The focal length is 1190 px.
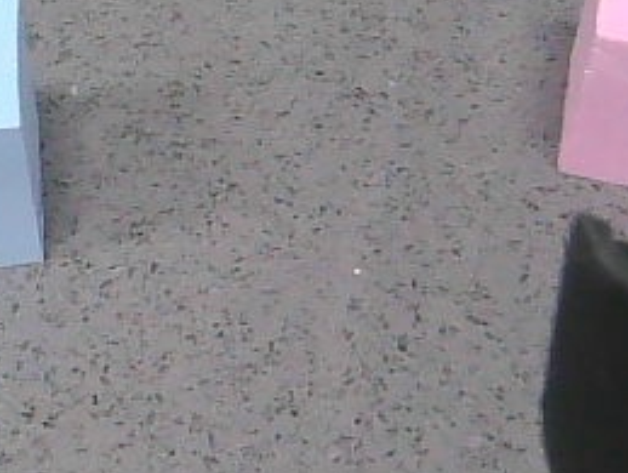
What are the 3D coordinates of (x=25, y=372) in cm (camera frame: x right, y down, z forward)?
(-8.1, 3.8, 34.0)

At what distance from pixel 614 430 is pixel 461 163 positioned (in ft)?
0.980

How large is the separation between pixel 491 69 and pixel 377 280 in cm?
10.5

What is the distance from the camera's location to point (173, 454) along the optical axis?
0.327 meters

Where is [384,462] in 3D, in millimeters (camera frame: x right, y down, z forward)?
(18, 58, 330)

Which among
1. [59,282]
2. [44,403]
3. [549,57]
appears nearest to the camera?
[44,403]

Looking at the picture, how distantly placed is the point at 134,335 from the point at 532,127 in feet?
0.506

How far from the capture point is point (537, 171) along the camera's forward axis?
398 mm

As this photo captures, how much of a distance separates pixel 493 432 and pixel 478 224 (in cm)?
7.2

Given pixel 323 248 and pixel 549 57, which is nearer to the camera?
pixel 323 248

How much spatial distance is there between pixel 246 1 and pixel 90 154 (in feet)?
0.316

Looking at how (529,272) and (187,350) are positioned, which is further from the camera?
(529,272)

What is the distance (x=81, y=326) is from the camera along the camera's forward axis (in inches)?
13.82

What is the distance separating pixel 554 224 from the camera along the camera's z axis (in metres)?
0.384

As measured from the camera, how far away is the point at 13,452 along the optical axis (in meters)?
0.325

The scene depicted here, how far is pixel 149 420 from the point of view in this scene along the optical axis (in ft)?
1.091

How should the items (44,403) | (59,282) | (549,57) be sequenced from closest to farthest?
(44,403), (59,282), (549,57)

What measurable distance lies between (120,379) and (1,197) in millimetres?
61

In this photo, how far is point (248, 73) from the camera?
422 millimetres

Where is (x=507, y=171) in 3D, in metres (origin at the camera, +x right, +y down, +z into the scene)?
(0.063, -0.022, 0.397)

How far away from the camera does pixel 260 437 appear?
0.332 m

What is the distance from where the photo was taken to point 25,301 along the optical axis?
355 millimetres

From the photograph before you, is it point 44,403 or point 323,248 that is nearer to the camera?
point 44,403
